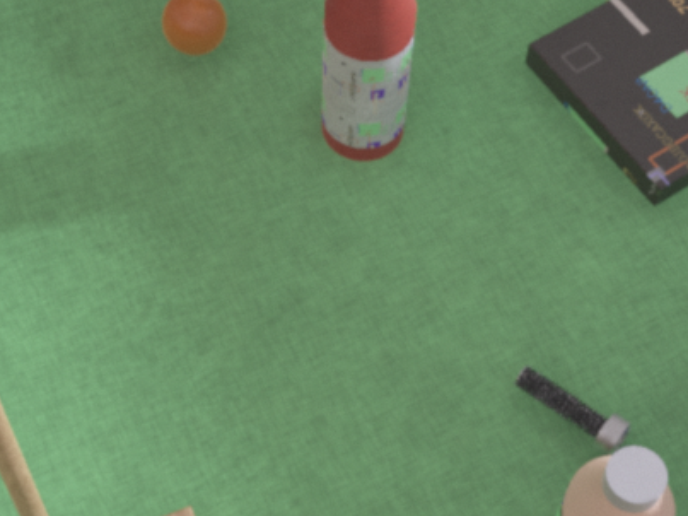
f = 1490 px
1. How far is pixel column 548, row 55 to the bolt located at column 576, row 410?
approximately 10.1 in
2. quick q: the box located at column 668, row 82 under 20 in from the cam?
no
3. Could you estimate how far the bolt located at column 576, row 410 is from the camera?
approximately 33.9 in
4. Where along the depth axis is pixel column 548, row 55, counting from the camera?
approximately 39.0 in
